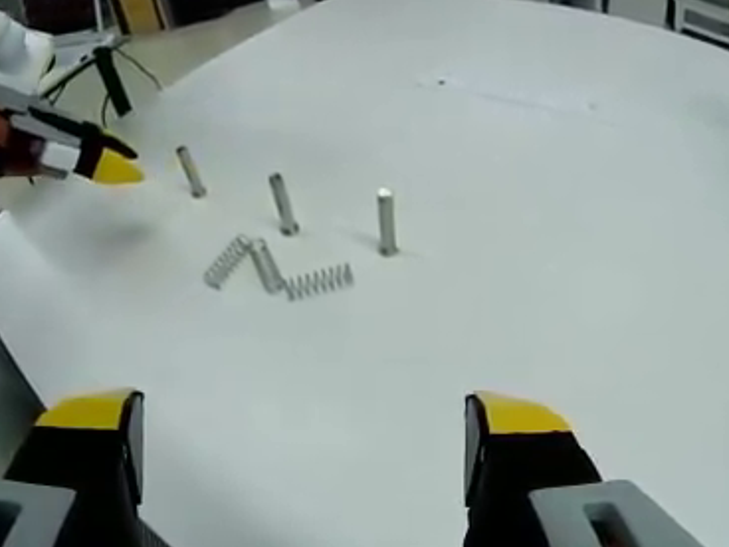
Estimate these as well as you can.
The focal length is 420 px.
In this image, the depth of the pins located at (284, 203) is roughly 13.3 inches.
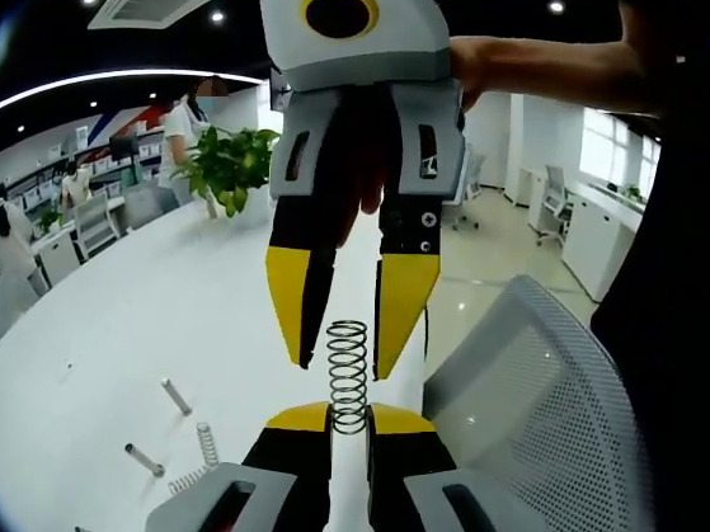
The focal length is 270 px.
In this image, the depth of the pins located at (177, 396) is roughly 9.0 inches.
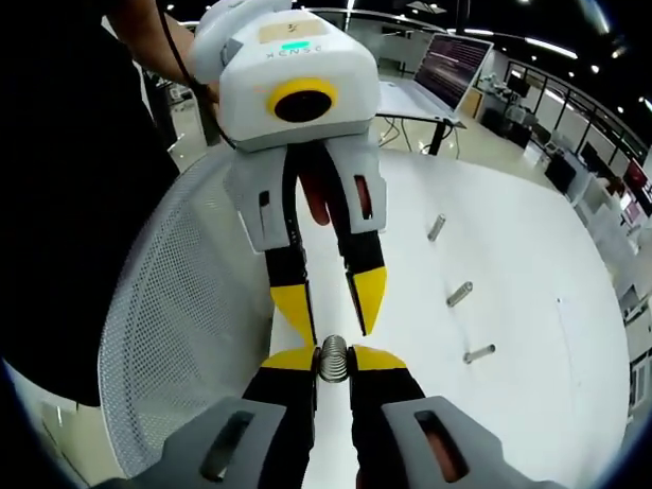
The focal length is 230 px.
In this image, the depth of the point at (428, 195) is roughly 17.8 inches.
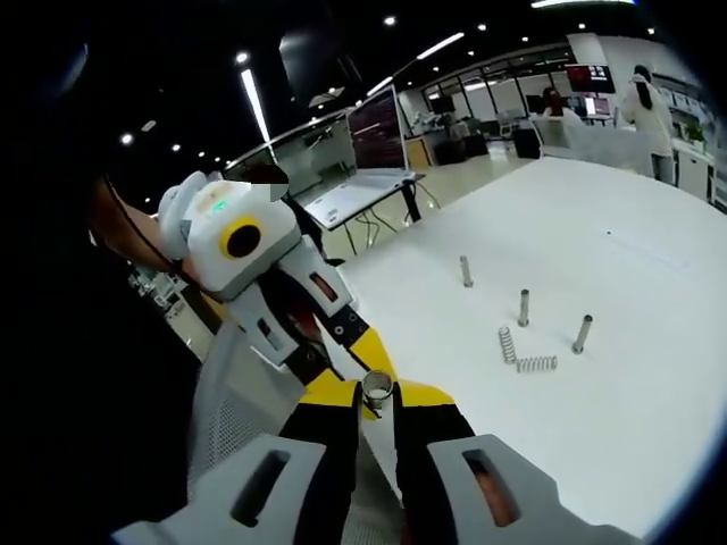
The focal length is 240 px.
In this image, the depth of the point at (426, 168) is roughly 183.3 inches.
